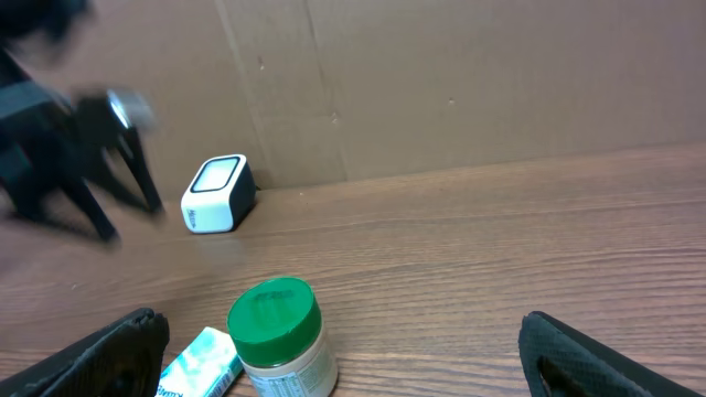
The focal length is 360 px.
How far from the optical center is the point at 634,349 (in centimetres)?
26.2

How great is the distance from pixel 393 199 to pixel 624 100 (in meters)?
0.362

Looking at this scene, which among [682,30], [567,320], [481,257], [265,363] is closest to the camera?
[265,363]

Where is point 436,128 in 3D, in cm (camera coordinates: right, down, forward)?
(14.1, -11.2, 58.5)

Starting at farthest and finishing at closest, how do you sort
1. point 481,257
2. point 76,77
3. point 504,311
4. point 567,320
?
point 76,77 → point 481,257 → point 504,311 → point 567,320

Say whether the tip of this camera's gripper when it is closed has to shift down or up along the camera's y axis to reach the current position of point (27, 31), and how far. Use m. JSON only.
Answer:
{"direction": "up", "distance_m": 0.152}

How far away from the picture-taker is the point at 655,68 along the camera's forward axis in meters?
0.486

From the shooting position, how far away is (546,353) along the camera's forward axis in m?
0.082

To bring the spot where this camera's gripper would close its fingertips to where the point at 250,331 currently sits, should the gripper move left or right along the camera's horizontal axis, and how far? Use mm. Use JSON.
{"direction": "left", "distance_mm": 67}

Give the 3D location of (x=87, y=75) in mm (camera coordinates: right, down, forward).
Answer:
(-498, -231, 673)

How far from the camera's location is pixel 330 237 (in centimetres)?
49.4

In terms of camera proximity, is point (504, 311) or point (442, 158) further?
point (442, 158)

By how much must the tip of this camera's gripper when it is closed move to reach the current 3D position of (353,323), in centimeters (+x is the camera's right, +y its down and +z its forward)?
(0.4, 8.7, 24.8)

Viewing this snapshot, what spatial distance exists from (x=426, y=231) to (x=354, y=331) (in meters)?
0.176

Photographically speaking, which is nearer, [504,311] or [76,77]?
[504,311]

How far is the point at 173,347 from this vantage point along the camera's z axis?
363 mm

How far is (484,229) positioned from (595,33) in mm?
315

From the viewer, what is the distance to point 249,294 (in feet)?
0.917

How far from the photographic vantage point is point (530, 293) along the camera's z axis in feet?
1.082

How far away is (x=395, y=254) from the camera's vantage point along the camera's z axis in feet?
1.407

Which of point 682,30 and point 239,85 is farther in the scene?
point 239,85

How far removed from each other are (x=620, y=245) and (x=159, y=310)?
514 mm

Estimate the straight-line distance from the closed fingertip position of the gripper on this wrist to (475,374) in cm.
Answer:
22.5

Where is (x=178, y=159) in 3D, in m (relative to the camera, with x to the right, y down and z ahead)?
(-0.347, -0.076, 0.721)

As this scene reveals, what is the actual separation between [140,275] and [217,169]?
0.201 m

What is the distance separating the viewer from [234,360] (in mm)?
299

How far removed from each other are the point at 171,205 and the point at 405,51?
54.5 cm
